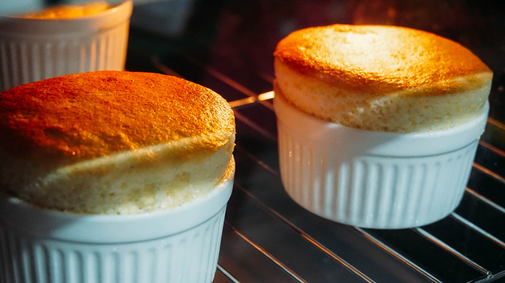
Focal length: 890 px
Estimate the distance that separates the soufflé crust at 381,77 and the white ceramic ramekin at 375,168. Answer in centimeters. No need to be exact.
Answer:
4
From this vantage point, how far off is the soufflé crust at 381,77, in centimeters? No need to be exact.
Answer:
36
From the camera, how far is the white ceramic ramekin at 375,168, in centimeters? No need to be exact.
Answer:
37
